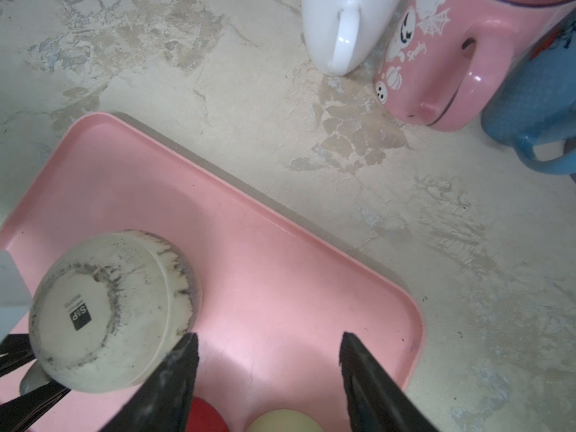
the surface at (75, 35) depth estimate ... 10.5 inches
depth to the surface at (231, 187) ... 8.7 inches
the surface at (413, 313) z-depth ... 8.3 inches
lens-to-surface at (427, 215) distance ... 9.2 inches
the surface at (107, 349) depth (from camera) ... 5.1 inches
the surface at (404, 362) z-depth ... 8.2 inches
the surface at (512, 271) depth value ... 9.0 inches
real distance the surface at (413, 313) to the surface at (107, 349) ... 8.7 inches
